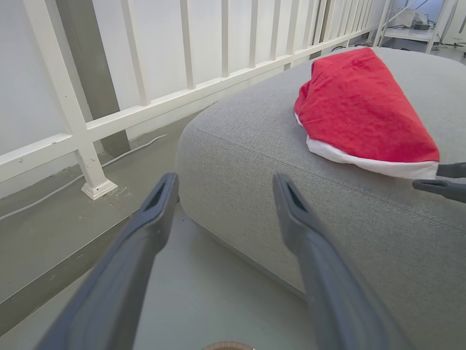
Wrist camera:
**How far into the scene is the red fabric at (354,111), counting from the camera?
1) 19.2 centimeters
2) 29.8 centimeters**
2

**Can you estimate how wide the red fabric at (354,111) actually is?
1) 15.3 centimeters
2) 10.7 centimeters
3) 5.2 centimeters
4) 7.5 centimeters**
2

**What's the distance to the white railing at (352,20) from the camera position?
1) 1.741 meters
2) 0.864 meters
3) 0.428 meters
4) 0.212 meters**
1

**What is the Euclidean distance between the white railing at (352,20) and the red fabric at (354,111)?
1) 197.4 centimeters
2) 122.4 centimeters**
1

